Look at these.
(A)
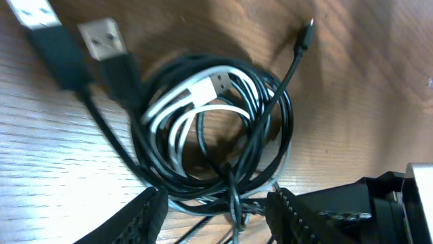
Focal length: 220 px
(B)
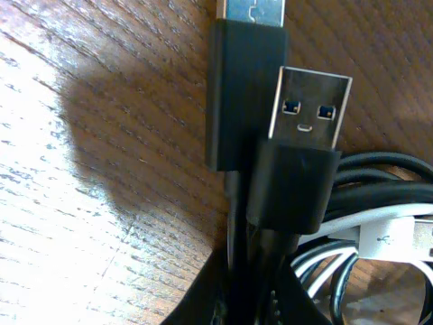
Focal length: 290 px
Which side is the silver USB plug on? right
